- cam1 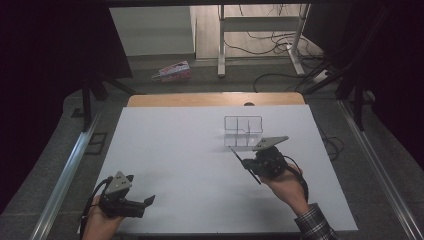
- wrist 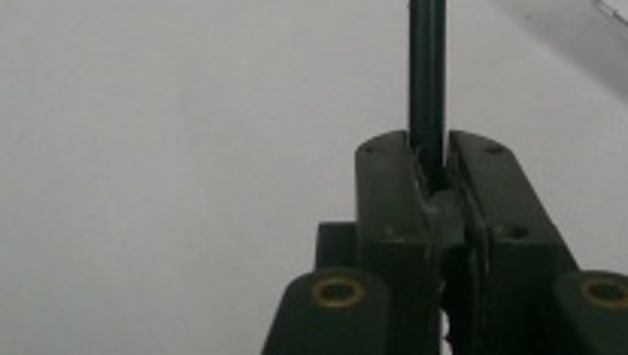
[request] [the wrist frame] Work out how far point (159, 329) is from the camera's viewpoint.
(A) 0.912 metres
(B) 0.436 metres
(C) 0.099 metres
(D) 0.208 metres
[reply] (D) 0.208 metres
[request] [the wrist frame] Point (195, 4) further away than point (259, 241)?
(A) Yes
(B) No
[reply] (A) Yes
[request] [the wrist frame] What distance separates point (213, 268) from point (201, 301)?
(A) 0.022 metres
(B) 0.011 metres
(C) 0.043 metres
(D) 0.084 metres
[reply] (B) 0.011 metres
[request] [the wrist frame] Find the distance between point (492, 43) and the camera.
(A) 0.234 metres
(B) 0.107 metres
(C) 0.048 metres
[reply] (A) 0.234 metres
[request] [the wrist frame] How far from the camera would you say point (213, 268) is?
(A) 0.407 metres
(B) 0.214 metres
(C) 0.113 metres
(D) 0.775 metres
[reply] (B) 0.214 metres
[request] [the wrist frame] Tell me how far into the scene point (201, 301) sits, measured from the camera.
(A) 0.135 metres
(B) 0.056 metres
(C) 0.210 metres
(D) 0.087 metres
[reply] (C) 0.210 metres
